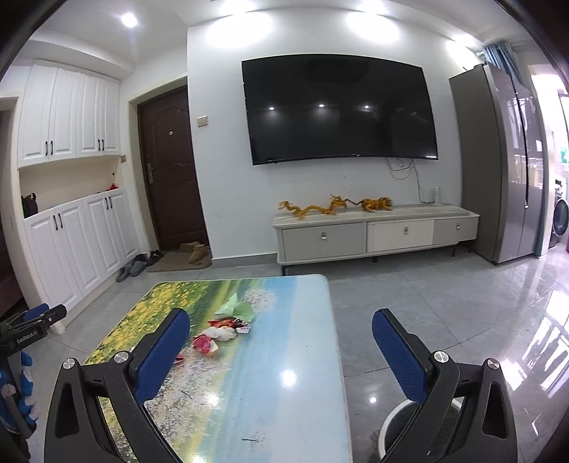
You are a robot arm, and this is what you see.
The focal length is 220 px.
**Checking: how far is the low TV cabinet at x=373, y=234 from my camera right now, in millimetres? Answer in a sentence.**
The estimated depth of the low TV cabinet at x=373, y=234 from the camera is 1457 mm.

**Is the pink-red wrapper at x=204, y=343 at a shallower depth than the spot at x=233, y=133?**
yes

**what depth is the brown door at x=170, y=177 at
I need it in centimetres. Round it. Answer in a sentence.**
In this image, the depth of the brown door at x=170, y=177 is roughly 221 cm.

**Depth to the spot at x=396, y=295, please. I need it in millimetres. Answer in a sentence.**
From the lens, the spot at x=396, y=295 is about 1209 mm away.

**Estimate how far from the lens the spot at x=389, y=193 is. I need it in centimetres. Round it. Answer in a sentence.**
Seen from the camera, the spot at x=389, y=193 lies at a depth of 162 cm.

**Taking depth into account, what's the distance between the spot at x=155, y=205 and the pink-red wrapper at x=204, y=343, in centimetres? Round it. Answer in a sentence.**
Going straight from the spot at x=155, y=205 to the pink-red wrapper at x=204, y=343 covers 250 cm.

